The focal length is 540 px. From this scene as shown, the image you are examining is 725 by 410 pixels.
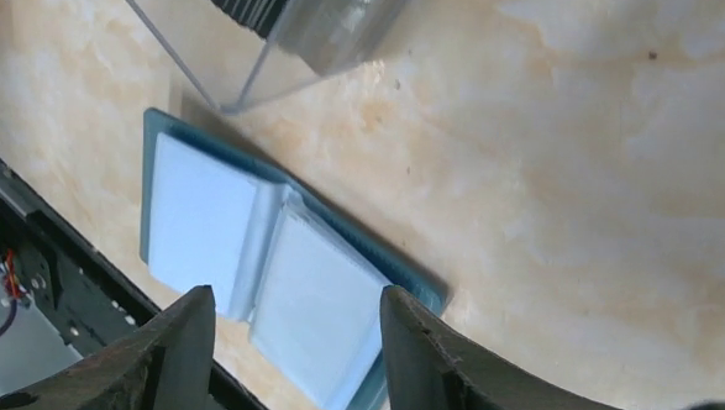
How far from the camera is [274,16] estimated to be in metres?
0.159

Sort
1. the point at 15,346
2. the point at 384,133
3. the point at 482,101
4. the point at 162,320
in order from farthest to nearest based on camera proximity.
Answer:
the point at 15,346 → the point at 384,133 → the point at 482,101 → the point at 162,320

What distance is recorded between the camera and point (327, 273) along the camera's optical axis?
0.726 feet

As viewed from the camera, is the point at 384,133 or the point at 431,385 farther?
the point at 384,133

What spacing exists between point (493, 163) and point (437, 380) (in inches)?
3.94

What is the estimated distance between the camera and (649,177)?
153mm

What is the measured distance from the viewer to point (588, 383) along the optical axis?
0.187m

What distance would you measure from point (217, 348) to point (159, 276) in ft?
0.230

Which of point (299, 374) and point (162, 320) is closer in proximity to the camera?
point (162, 320)

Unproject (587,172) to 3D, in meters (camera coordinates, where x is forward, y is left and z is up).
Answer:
(0.161, -0.064, 0.009)

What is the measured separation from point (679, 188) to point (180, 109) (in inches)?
8.22

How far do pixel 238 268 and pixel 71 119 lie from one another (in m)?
0.168

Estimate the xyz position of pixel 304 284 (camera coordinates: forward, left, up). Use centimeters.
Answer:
(23.1, 2.6, -3.5)

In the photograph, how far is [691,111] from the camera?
0.142m

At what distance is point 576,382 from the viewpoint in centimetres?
19.0

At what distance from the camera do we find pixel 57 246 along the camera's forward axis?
40.9 cm

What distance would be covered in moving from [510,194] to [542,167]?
0.014 meters

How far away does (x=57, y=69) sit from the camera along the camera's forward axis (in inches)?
12.28

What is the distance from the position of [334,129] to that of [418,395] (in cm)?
12.5

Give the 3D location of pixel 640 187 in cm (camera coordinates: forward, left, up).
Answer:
(15.5, -7.6, 0.5)

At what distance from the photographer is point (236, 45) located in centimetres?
22.0

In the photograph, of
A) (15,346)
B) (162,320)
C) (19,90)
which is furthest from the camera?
(15,346)

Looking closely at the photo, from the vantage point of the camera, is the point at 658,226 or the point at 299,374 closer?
the point at 658,226
